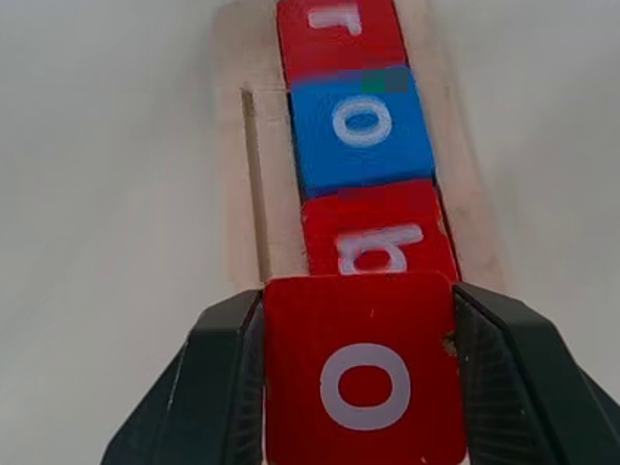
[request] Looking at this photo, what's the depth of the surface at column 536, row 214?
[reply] 13.5 centimetres
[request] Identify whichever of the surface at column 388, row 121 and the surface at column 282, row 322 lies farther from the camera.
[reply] the surface at column 388, row 121
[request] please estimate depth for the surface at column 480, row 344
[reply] 8.1 centimetres
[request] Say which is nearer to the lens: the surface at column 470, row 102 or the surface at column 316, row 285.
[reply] the surface at column 316, row 285
